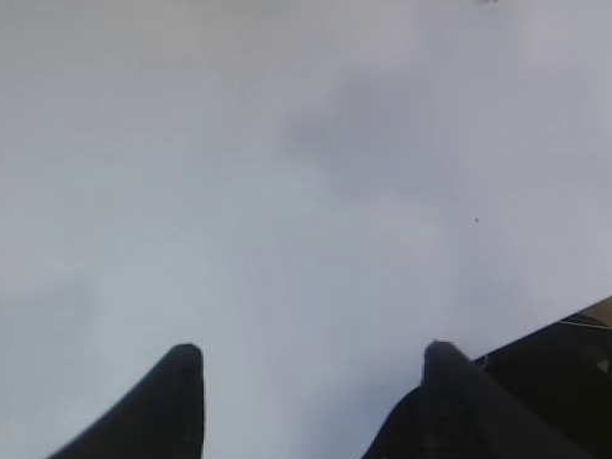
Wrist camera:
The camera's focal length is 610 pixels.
the surface at (216, 417) depth (from camera)	324 mm.
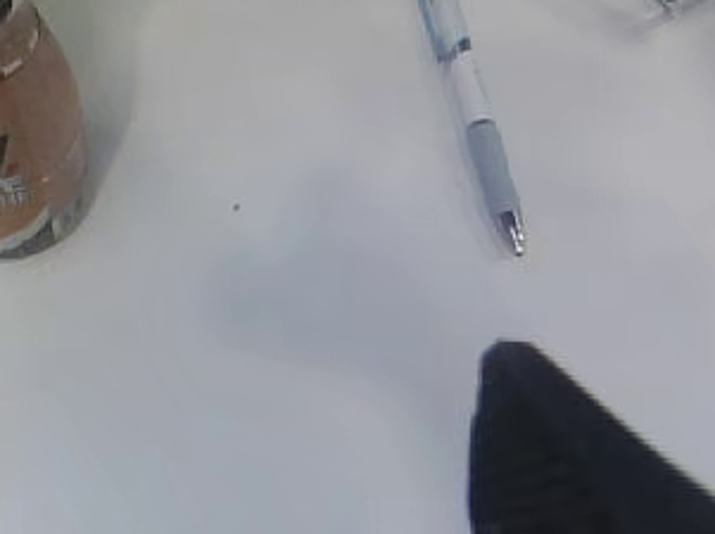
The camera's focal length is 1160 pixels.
the surface at (687, 361) depth (from camera)	440 mm.
